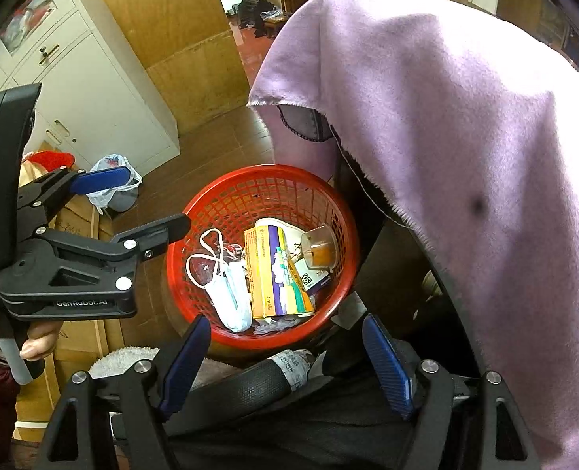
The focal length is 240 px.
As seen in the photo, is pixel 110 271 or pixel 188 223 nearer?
pixel 110 271

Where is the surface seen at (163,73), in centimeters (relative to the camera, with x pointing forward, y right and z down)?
(99.9, -68.9, -92.0)

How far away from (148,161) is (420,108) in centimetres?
131.2

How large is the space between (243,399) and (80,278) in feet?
0.479

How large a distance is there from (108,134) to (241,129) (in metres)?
0.689

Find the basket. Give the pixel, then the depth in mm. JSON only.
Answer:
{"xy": [239, 199], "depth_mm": 309}

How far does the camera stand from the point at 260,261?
0.252 meters

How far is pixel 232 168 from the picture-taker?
1.041m

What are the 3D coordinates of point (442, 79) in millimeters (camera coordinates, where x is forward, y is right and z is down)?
(66, 59, -62)

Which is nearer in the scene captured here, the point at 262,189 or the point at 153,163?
the point at 262,189

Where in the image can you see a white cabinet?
(89, 96)

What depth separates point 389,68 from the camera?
0.084 meters

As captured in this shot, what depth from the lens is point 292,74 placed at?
0.158 metres

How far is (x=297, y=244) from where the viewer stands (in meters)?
0.324

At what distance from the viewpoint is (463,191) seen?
0.255 ft

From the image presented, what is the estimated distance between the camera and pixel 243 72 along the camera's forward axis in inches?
48.40

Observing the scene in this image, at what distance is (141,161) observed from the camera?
105.1 cm

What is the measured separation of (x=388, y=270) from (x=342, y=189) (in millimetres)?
529

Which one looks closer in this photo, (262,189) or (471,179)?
(471,179)
